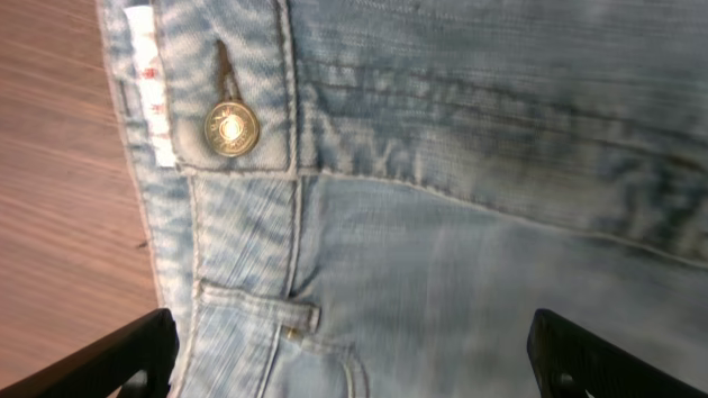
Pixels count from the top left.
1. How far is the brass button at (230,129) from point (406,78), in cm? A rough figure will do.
The distance is about 6 cm.
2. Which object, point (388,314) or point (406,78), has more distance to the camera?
point (388,314)
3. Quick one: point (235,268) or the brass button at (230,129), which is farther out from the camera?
Probably point (235,268).
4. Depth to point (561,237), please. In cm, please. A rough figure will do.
Roughly 15 cm from the viewpoint.
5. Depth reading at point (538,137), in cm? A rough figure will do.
Maybe 13 cm.
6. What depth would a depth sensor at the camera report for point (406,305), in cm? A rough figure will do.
The depth is 16 cm.
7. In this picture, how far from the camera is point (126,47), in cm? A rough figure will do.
Depth: 12 cm.
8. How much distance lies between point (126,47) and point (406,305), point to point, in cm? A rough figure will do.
Best guess: 15 cm.
